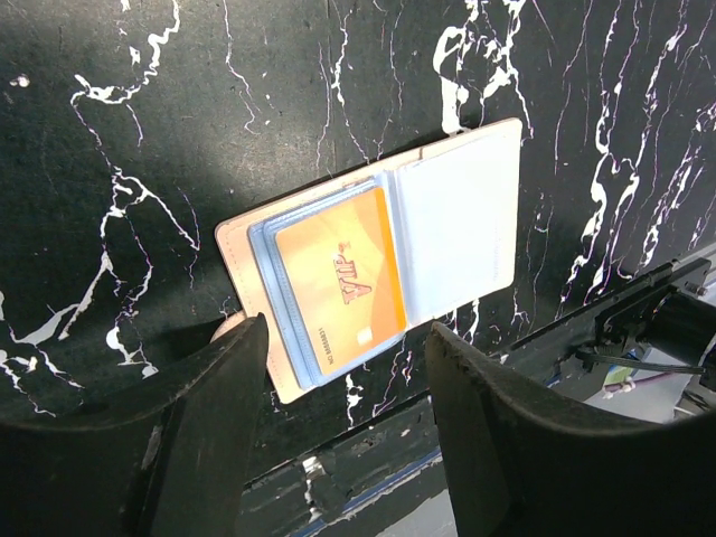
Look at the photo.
### Can you tell how far pixel (x=687, y=405) is from the camera? I need it in cm.
around 69.7 cm

### Pixel (x=194, y=299) or pixel (x=507, y=450), farther from camera?
pixel (x=194, y=299)

### Check whether the distance from the camera to pixel (x=411, y=189) is below 33 cm. Reply YES or NO.
YES

### I want to know how far pixel (x=55, y=199) is from the camera. I need it in cm.
around 14.0 cm

### Which is further off, pixel (x=433, y=72) or pixel (x=545, y=418)?
pixel (x=433, y=72)

### Checking: how far is pixel (x=411, y=189) from pixel (x=687, y=405)? I need it in cm.
around 75.6 cm

### Determine the distance from pixel (x=194, y=299) to pixel (x=433, y=72). I need it in cm.
around 14.4 cm

